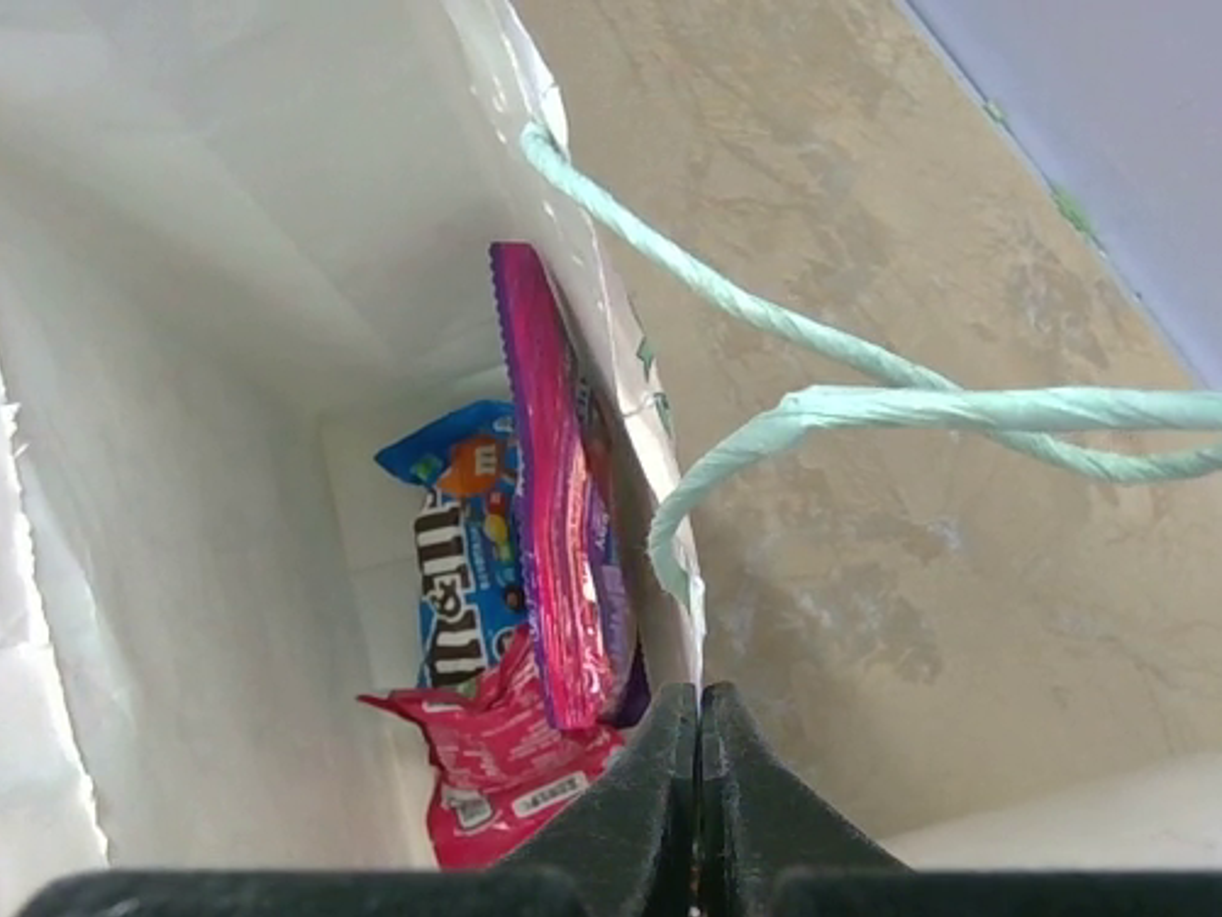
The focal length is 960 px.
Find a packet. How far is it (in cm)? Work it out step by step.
Location: (459, 457)
Opposite edges: (441, 418), (483, 671)
Span in the image = √((483 - 441)² + (671 - 418)²) = 256 px
True span ≈ 10.1 cm
Distance from the camera = focal length · true span / span in the image = 960 · 10.1 / 256 = 37.9 cm
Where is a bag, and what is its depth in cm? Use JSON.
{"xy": [206, 225], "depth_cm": 23.9}
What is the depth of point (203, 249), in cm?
24.6
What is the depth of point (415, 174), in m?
0.241
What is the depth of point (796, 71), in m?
0.446
